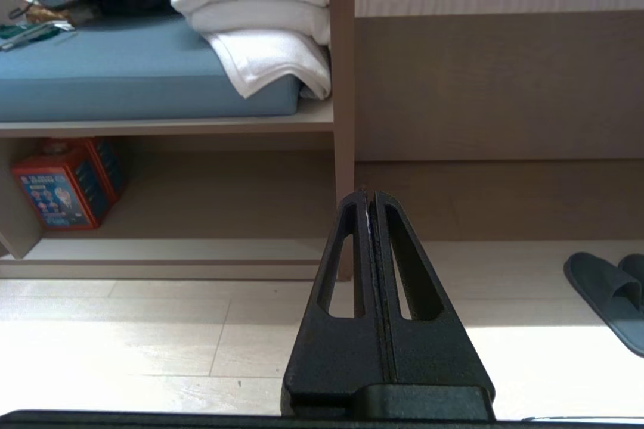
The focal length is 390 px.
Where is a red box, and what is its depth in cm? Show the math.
Location: (56, 176)
Endpoints: (46, 153), (79, 229)
Size in pixels = sqrt((79 - 46)**2 + (229 - 153)**2) = 83 px
Actual size ~ 19.9 cm
Depth = focal length * actual size / size in pixels = 390 * 19.9 / 83 = 93.5 cm
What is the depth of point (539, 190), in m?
1.18
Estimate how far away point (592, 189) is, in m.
1.18
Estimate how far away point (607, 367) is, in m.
0.76
